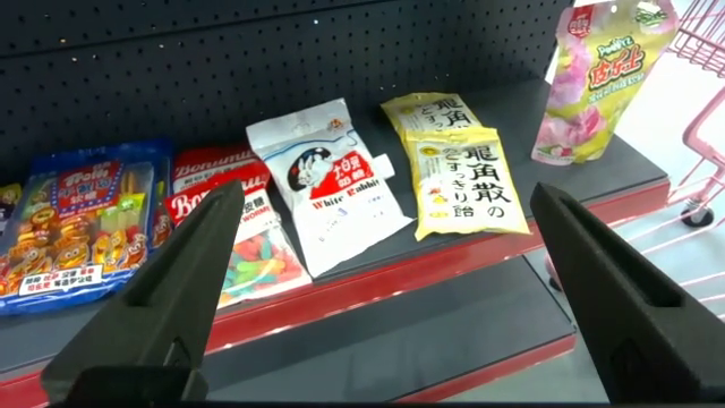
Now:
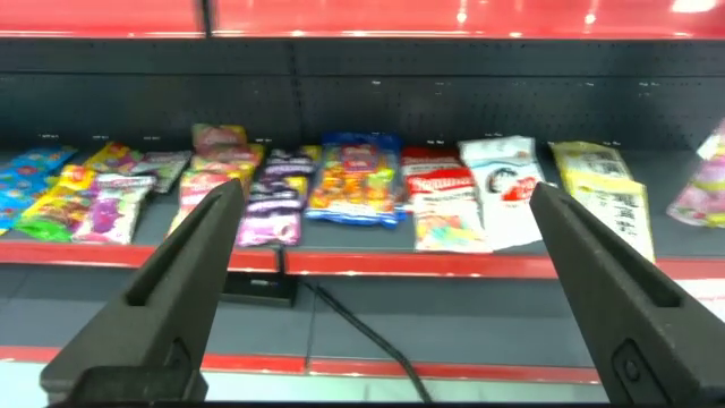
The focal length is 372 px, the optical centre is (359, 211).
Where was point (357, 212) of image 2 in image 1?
[73, 283]
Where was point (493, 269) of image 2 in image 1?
[324, 305]
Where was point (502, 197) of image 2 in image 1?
[313, 193]
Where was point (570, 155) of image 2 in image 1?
[404, 113]
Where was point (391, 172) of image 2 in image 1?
[142, 198]
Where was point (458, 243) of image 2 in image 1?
[258, 283]
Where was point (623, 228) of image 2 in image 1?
[488, 192]
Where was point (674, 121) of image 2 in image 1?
[511, 46]
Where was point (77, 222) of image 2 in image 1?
out of view
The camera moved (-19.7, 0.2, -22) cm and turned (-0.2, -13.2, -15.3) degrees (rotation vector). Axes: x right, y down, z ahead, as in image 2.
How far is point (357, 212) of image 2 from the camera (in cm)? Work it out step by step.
In image 1: (73, 283)
Lens distortion: small
Without the rotation = (73, 283) rotated by (0.2, 13.2, 15.3) degrees = (183, 215)
Parallax in x = 183 - 357 = -174 px
Pixels from centre = 183 - 359 = -176 px
Depth = (focal length · move right - pixels from centre · move ahead) / parallax = (372 · (-19.7) - (-176) · (-22)) / (-174) = (-7328.4 - 3872) / (-174) = -11200.4 / (-174) = 64.4 cm
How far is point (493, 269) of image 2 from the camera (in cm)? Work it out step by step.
In image 1: (324, 305)
Lens distortion: small
Without the rotation = (324, 305) rotated by (0.2, 13.2, 15.3) degrees = (386, 302)
Parallax in x = 386 - 493 = -107 px
Pixels from centre = 386 - 359 = 27 px
Depth = (focal length · move right - pixels from centre · move ahead) / parallax = (372 · (-19.7) - 27 · (-22)) / (-107) = (-7328.4 - (-594)) / (-107) = -6734.4 / (-107) = 62.9 cm
